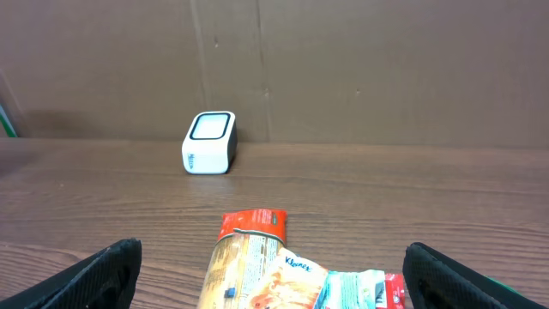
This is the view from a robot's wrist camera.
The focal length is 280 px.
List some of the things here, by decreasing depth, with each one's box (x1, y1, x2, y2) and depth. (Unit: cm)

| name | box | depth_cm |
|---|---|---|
| white cube device | [182, 112, 238, 174] | 51.9 |
| red packet | [385, 274, 405, 309] | 27.4 |
| teal and white packet | [315, 270, 387, 309] | 25.3 |

